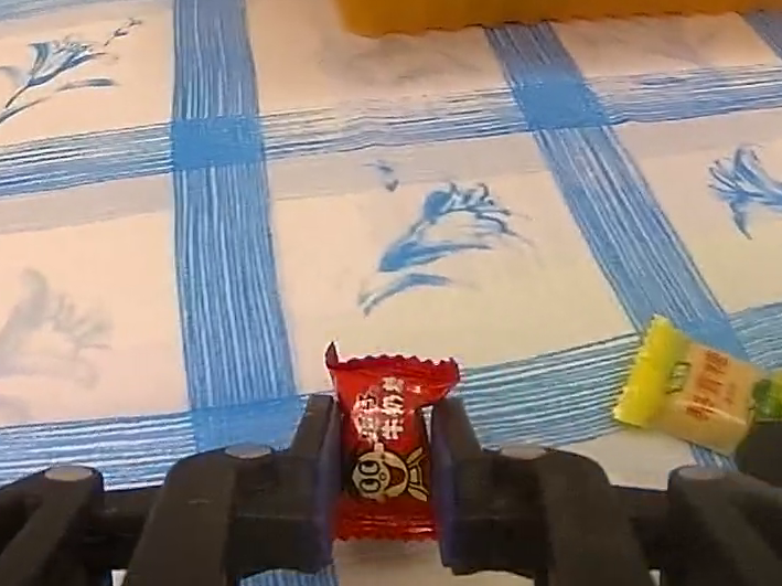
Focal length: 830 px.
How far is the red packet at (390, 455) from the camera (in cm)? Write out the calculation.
True size ≈ 3.4 cm
Edges: (389, 537), (392, 355)
Size in the image = √((392 − 389)² + (537 − 355)²) = 182 px
Depth = focal length × true size ÷ size in the image = 830 × 3.4 ÷ 182 = 15.5 cm
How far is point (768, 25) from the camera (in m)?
0.320
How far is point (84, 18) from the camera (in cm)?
30.5
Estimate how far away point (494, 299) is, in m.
0.214
